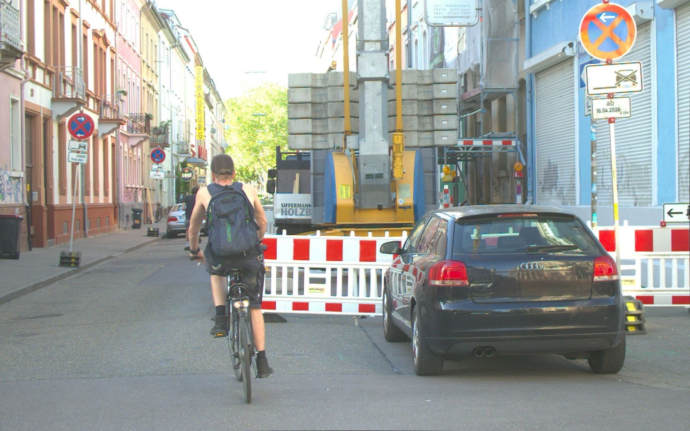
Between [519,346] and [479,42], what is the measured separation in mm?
18142

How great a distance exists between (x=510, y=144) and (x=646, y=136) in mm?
7230

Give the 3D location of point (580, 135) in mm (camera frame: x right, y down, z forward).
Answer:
(4279, -1357, 22105)

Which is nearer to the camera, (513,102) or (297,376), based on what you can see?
(297,376)

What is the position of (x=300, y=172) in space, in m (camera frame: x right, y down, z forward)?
(-1.08, -0.96, 31.29)

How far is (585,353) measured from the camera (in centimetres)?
973

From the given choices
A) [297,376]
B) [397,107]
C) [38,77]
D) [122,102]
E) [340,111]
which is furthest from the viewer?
[122,102]

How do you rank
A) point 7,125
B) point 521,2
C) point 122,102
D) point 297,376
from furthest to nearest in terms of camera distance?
point 122,102, point 7,125, point 521,2, point 297,376

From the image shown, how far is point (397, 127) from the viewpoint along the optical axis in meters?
21.2

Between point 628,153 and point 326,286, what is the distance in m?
5.49

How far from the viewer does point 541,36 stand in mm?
25258

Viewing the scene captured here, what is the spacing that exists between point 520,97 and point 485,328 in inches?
728

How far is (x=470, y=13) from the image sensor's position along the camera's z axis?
2517cm

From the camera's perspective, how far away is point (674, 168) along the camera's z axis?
1691cm

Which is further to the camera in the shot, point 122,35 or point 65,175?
point 122,35

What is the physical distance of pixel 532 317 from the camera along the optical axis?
31.8 feet

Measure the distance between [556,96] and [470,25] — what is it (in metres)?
2.54

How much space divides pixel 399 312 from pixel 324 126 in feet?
35.7

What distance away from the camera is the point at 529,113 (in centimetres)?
2701

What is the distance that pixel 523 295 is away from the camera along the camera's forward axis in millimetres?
9678

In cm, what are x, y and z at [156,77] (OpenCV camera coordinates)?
(-985, -702, 6525)

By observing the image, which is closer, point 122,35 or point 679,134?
point 679,134

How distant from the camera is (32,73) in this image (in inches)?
1270
